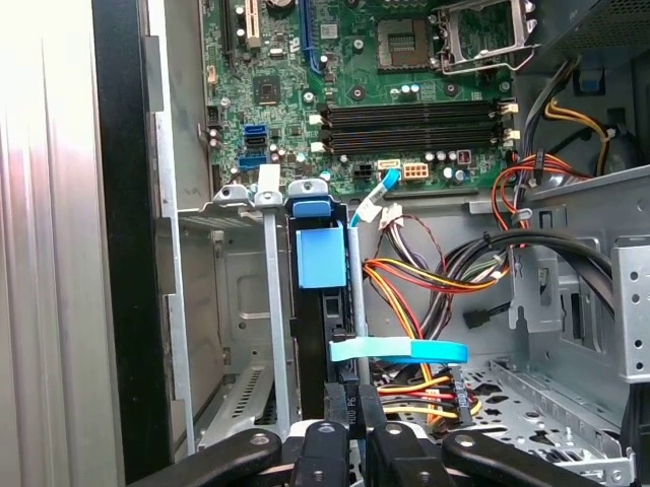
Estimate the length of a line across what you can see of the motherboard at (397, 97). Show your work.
Real size ≈ 24.2 cm
Edge pixels: (206, 97), (509, 97)
Size in pixels = 509 − 206 = 303 px
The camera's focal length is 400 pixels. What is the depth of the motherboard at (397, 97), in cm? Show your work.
Distance = focal length × real size ÷ size in pixels = 400 × 24.2 ÷ 303 = 31.9 cm
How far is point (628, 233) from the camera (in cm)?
21.2
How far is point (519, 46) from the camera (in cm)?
29.9
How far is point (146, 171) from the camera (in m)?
0.161
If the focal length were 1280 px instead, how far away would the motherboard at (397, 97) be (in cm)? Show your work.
Distance = focal length × real size ÷ size in pixels = 1280 × 24.2 ÷ 303 = 102.2 cm
